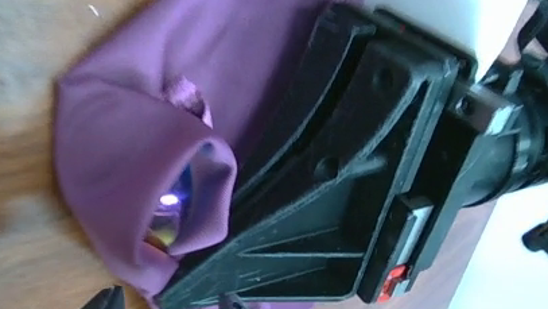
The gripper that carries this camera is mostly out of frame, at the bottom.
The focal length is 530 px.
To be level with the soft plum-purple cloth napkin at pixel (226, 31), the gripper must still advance 89 mm.
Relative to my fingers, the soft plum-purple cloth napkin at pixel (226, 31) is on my right.
